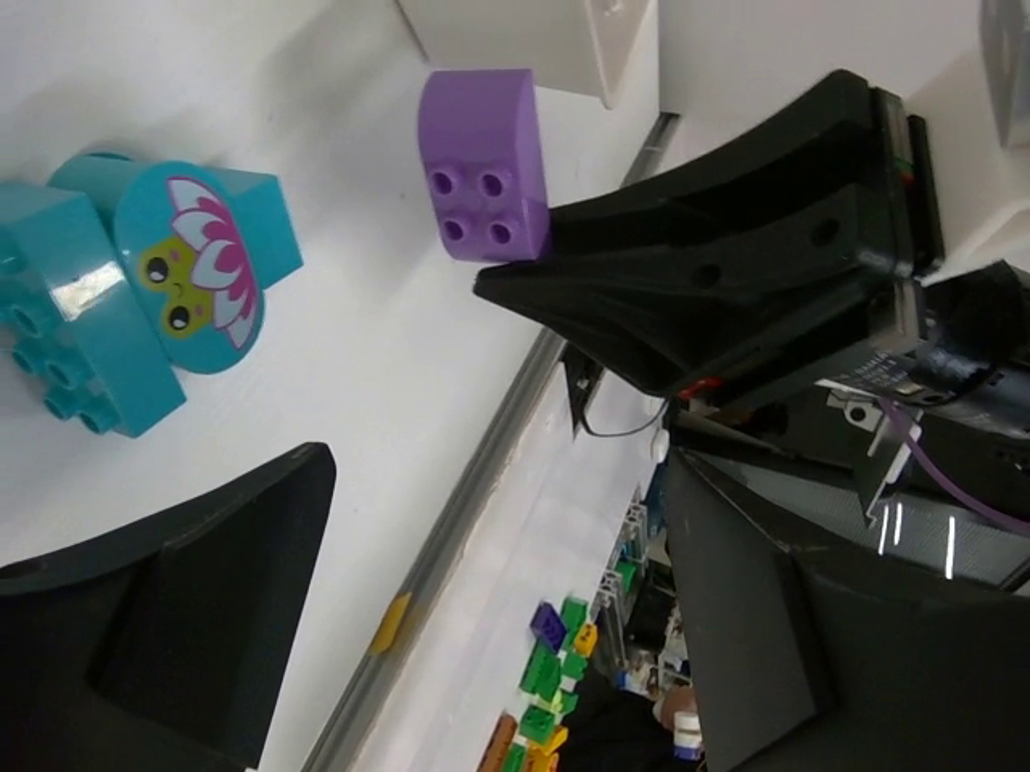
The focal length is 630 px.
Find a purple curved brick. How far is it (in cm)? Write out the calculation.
Location: (477, 113)
Edges: (472, 71), (492, 261)
Apparent span = sqrt((492 - 472)^2 + (261 - 71)^2) = 191 px
Actual span ≈ 5.6 cm
Depth = focal length * actual span / apparent span = 630 * 5.6 / 191 = 18.5 cm
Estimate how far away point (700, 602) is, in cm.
11.3
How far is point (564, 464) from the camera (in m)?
0.629
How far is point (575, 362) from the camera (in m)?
0.570
